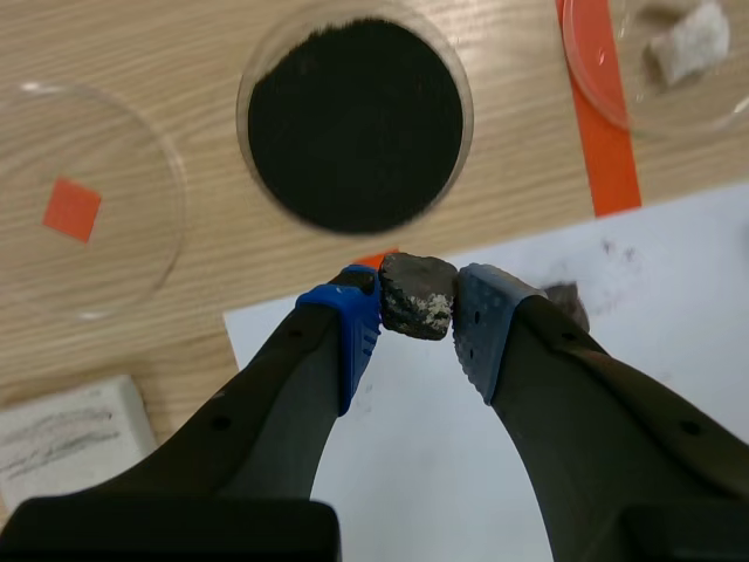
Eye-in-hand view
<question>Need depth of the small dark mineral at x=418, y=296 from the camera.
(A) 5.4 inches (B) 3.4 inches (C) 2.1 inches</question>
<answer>(A)</answer>
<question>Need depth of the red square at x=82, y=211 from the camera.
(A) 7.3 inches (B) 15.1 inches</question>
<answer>(A)</answer>
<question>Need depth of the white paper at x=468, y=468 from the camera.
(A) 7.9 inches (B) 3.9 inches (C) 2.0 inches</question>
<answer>(A)</answer>
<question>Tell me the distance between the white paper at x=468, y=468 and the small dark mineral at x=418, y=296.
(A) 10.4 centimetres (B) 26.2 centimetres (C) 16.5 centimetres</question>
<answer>(A)</answer>
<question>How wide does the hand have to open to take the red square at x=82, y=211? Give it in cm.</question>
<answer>2.0 centimetres</answer>
